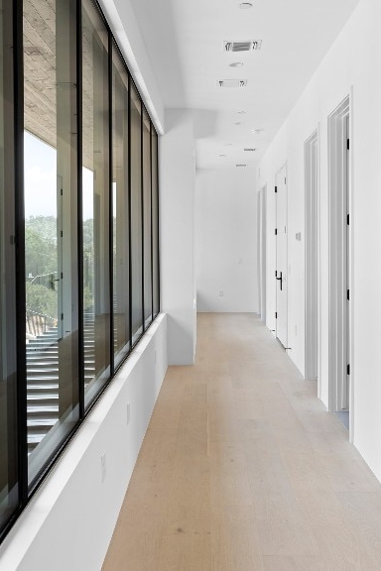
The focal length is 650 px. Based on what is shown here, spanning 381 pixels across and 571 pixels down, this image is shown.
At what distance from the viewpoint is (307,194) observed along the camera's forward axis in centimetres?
614

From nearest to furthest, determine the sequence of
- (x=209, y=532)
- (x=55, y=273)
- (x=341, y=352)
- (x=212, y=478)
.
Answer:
(x=55, y=273), (x=209, y=532), (x=212, y=478), (x=341, y=352)

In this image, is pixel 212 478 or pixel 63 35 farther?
pixel 212 478

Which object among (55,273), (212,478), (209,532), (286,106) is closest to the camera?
(55,273)

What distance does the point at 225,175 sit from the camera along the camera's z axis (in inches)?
486

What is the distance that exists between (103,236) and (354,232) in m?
1.64

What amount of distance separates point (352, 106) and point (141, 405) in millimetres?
2366

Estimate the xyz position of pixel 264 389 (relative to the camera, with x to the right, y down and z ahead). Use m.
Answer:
(0.68, 0.95, 5.95)

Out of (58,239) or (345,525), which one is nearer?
(58,239)

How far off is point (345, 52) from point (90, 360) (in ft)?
9.27

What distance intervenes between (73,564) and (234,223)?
10.6 m

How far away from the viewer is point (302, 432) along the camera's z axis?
14.9 ft

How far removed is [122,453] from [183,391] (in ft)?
8.44

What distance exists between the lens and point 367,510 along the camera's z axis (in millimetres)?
3203

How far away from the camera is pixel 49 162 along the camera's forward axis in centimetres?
213

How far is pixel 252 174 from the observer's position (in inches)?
487

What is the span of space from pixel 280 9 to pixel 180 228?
130 inches

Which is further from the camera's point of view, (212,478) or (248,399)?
(248,399)

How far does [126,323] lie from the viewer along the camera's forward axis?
14.1 feet

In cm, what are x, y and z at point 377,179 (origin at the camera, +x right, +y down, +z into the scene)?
(103, -58, 358)

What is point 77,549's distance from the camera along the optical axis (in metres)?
2.15

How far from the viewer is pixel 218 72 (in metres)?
5.54

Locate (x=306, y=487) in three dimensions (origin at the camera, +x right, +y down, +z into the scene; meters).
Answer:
(0.63, 1.09, 3.52)
